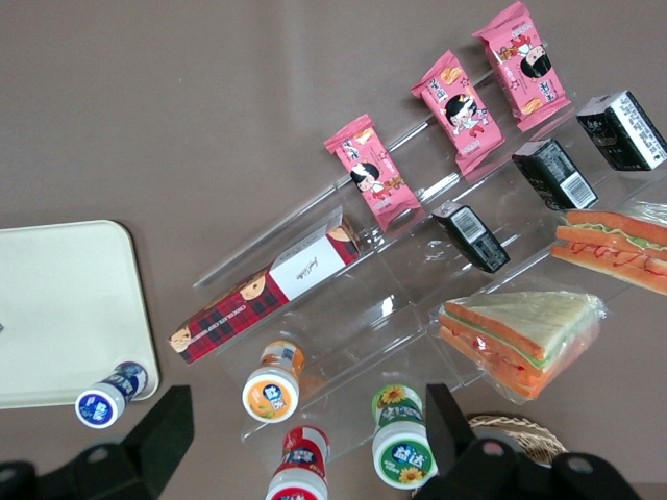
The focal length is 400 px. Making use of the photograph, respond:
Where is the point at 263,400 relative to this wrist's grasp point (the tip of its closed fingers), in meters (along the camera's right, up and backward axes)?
(-0.064, -0.095, -0.241)

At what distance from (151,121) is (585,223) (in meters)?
0.506

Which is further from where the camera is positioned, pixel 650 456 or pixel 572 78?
pixel 650 456

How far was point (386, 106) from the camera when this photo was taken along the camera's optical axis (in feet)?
1.634

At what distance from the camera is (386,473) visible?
1.104 ft

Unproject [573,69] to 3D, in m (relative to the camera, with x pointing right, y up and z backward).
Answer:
(0.284, 0.219, -0.480)

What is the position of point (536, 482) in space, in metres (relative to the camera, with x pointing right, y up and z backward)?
(0.045, -0.053, -0.090)

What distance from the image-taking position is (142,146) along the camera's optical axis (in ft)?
1.713

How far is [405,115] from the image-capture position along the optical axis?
19.63 inches

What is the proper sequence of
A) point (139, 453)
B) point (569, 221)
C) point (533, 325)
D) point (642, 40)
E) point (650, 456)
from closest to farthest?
point (139, 453) < point (533, 325) < point (569, 221) < point (642, 40) < point (650, 456)

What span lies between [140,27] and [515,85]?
0.452 meters

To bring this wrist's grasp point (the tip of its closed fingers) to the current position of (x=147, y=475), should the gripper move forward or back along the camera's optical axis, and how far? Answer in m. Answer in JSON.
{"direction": "back", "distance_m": 0.048}

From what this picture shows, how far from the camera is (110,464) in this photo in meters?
0.093

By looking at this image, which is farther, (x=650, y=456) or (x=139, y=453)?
(x=650, y=456)

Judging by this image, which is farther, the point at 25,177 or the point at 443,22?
the point at 25,177

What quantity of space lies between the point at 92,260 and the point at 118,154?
0.502 feet

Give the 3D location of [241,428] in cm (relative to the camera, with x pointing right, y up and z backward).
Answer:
(-14.5, -26.7, -59.9)

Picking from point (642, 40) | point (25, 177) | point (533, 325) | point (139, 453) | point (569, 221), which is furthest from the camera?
point (25, 177)

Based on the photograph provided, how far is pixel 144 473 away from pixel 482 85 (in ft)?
1.681

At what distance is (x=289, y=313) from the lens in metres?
0.555

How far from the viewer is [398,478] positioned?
13.25 inches

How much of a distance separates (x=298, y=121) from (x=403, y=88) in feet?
0.448

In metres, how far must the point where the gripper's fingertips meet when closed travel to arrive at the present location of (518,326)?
0.214

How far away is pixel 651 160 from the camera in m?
0.361

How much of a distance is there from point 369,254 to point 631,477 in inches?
20.27

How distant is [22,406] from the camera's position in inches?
23.93

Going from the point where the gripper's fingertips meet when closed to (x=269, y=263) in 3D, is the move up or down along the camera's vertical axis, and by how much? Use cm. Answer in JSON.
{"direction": "up", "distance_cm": 3.8}
